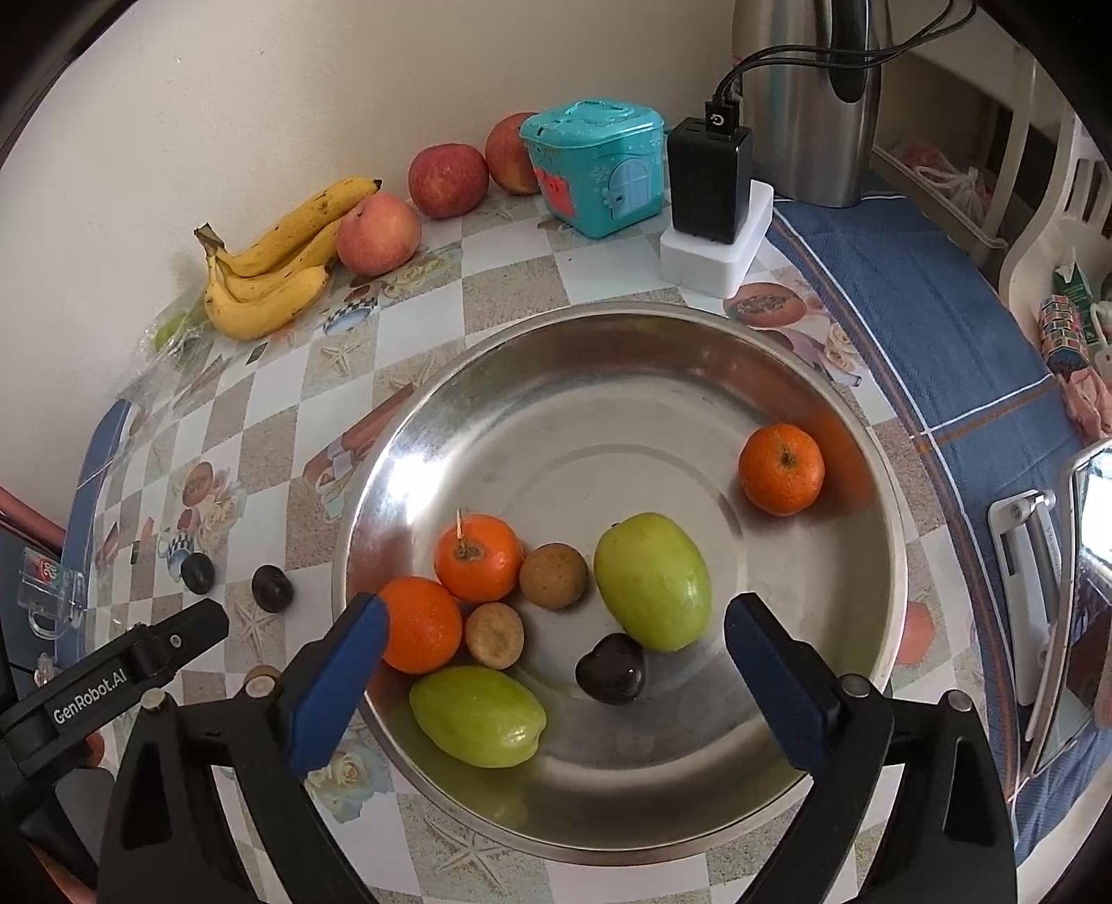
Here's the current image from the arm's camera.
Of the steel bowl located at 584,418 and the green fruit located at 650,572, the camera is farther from the steel bowl.
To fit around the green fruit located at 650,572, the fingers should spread 4 cm.
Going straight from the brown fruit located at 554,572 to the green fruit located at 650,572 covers 4 cm.
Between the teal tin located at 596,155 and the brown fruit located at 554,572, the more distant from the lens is the teal tin.
